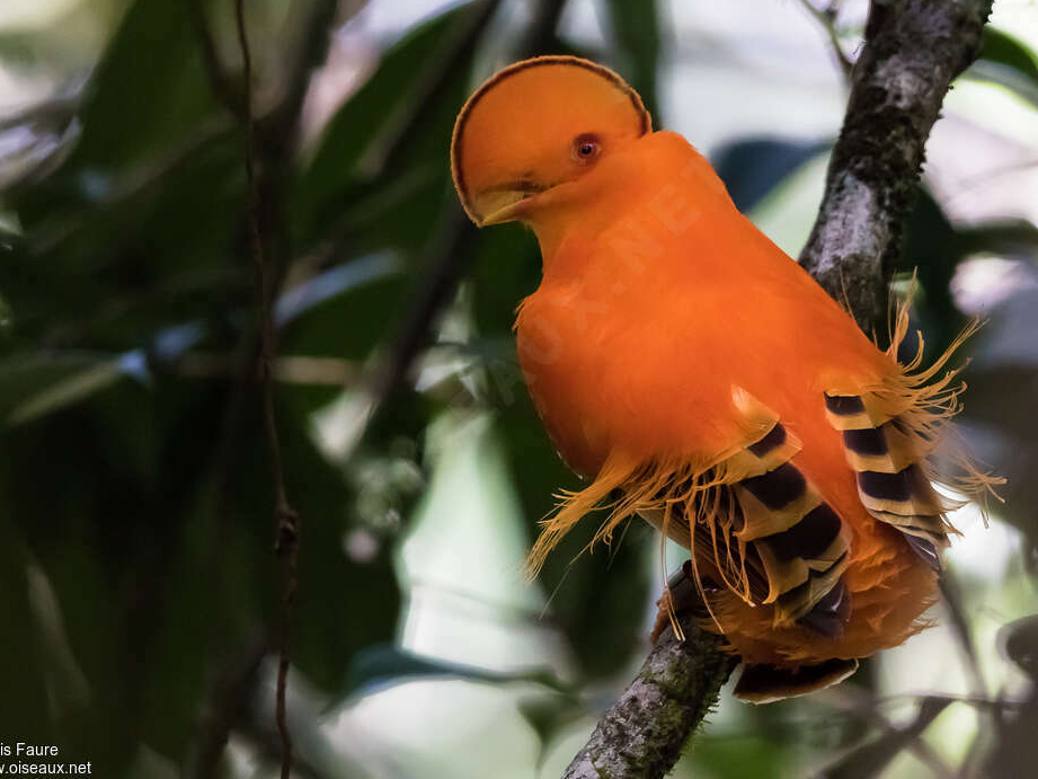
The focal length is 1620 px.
The direct distance between the orange bird at <709, 384> and the spot at <984, 348> works out to 284 mm.
The range from the camera to the orange bird at <709, 384> is 571 mm.
Of the spot at <672, 446> and the spot at <34, 392>, the one in front from the camera's view is the spot at <672, 446>.
The distance from the camera to the spot at <588, 206> is 618 mm.
The depth at the spot at <984, 348> is 805 mm.
